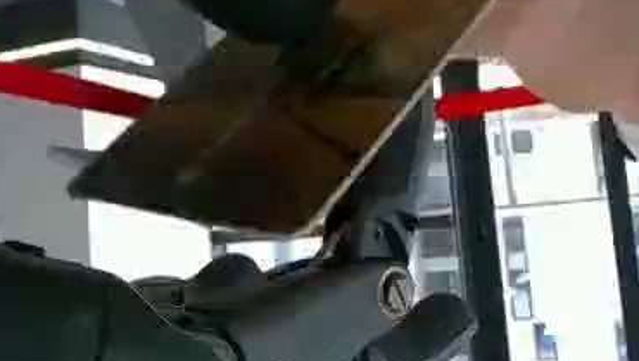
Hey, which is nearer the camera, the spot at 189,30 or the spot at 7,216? The spot at 189,30.
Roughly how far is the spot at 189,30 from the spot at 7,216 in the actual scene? 2.21 m.
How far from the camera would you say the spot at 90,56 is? 3.32 m.
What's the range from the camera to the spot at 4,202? 3.17 m.
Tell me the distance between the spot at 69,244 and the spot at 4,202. 0.34 m.
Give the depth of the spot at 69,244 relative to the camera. 3.13 m.
